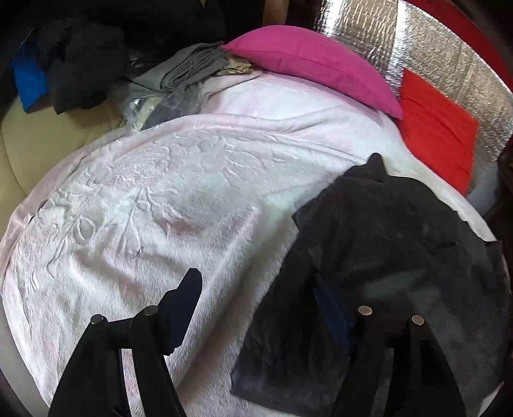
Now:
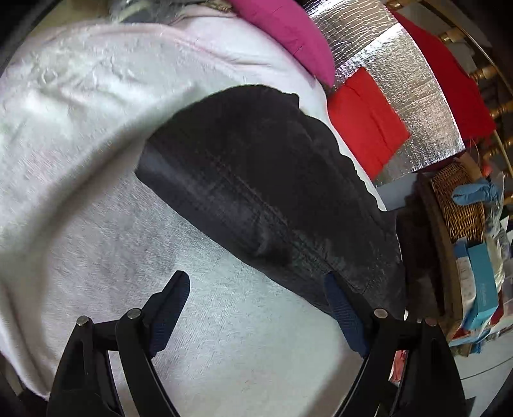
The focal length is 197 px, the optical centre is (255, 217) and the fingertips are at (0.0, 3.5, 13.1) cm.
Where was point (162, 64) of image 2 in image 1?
[210, 180]
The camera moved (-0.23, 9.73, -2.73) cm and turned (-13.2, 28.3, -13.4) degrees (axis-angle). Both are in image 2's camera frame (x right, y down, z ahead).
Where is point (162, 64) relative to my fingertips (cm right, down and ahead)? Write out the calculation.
In image 1: (210, 180)
Lens distortion: too large to triangulate
Depth ≈ 17.7 cm
Right of the camera ≈ -12.2 cm
Down from the camera ≈ -20.0 cm
Offset = (right, down, depth) − fingertips = (-12.2, -20.0, 17.7) − (0.0, 3.5, 13.1) = (-12.2, -23.5, 4.6) cm
If I closed now, would that point be between the fingertips? no
